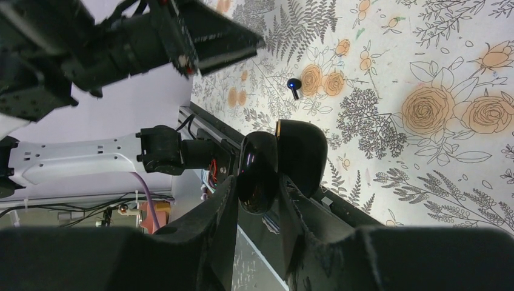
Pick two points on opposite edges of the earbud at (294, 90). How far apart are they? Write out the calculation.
Real span ≈ 2.7 cm
Edge pixels: (294, 78), (294, 99)
Span in pixels = 99 − 78 = 21 px
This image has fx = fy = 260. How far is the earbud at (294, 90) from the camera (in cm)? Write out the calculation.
Distance from the camera = focal length × real span ÷ span in pixels = 260 × 2.7 ÷ 21 = 33.4 cm
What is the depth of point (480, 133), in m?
0.18
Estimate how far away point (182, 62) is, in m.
0.27
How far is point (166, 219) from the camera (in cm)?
88.6
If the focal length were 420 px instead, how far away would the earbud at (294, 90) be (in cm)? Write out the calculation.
Distance from the camera = focal length × real span ÷ span in pixels = 420 × 2.7 ÷ 21 = 54.0 cm
